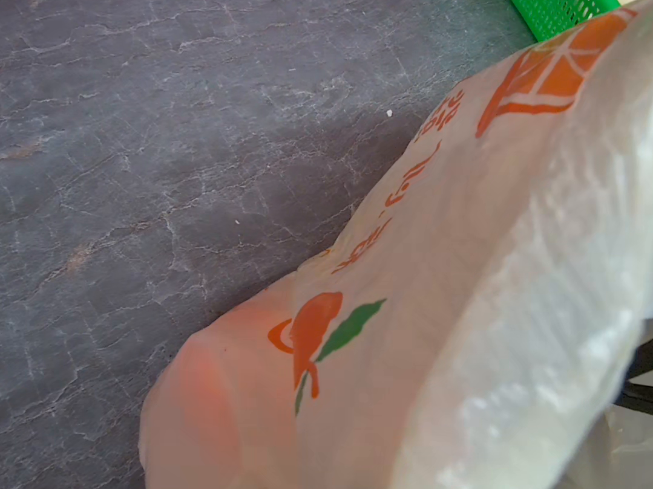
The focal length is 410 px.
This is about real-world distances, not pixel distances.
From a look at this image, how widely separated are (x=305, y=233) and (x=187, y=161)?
0.359 feet

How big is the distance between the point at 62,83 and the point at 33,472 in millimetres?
279

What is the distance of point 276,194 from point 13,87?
9.03 inches

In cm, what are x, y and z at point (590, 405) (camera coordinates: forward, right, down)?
(5.7, 3.9, 2.2)

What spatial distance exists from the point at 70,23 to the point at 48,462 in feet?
1.132

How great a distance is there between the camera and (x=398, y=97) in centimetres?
38.7

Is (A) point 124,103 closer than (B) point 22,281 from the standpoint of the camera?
No

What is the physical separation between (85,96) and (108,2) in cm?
11.2

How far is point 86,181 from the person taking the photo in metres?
0.318

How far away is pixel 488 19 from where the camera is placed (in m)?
0.454

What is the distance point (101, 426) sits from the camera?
24.4 centimetres

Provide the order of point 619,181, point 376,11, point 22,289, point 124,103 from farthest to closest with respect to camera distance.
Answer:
point 376,11
point 124,103
point 22,289
point 619,181

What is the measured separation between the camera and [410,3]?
1.484 ft

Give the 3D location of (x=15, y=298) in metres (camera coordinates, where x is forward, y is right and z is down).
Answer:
(0.274, -0.199, 0.033)

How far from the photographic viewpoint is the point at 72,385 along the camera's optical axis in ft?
0.829

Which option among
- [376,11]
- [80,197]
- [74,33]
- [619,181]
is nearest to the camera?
[619,181]

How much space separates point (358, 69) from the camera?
1.307ft

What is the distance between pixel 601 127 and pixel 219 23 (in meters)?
0.416

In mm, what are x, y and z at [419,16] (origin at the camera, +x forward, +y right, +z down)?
(444, 101, -228)

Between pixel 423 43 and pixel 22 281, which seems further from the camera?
pixel 423 43

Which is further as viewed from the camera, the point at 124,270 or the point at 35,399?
the point at 124,270

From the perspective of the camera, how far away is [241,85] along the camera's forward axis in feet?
1.232

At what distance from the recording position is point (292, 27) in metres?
0.416
